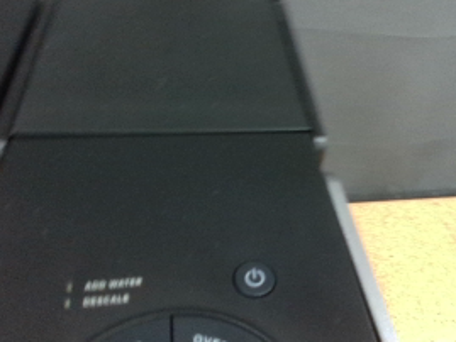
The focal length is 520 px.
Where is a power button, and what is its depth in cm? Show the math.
Pixel: (255, 278)
Edges: (234, 280), (275, 280)
Apparent span = 275 - 234 = 41 px
Physical span ≈ 1.2 cm
Distance = focal length · physical span / apparent span = 520 · 1.2 / 41 = 15.2 cm
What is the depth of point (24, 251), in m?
0.148
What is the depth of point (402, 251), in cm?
55.2
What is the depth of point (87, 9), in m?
0.250
